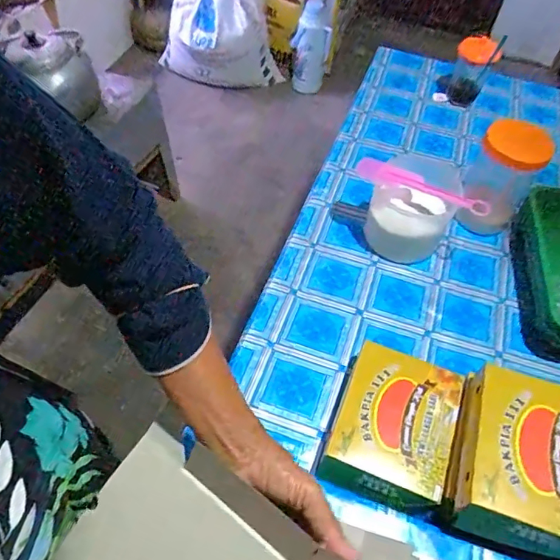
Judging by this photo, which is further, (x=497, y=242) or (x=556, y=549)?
(x=497, y=242)

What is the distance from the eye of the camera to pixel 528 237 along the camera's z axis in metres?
0.751

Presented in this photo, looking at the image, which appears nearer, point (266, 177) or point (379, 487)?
point (379, 487)

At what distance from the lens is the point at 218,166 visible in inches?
81.26

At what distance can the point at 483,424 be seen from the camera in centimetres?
49.4

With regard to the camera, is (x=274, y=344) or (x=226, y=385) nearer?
(x=226, y=385)

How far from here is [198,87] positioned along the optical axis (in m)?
2.058

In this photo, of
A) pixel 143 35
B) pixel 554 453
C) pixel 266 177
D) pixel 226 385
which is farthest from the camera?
pixel 143 35

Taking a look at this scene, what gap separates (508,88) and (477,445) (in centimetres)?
77.7

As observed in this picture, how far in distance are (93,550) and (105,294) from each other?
0.797 ft

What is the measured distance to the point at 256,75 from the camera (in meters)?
2.009

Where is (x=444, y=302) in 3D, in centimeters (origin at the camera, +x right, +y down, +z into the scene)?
(24.1, 3.4, 70.8)

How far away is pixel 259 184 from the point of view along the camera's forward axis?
6.505 ft

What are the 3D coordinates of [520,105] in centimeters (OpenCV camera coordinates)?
(48.3, -34.9, 96.8)

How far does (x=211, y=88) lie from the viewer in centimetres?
204.1

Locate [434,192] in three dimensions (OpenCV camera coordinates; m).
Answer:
(0.220, -0.125, 0.688)

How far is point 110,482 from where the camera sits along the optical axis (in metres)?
0.444

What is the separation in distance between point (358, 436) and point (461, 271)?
1.149 ft

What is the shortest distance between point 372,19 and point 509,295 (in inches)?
75.79

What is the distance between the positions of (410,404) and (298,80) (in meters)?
2.053

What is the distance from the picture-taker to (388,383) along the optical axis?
0.572 meters

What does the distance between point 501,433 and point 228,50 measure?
187.4 centimetres

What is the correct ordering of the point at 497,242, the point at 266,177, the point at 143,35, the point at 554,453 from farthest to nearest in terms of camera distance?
the point at 143,35, the point at 266,177, the point at 497,242, the point at 554,453
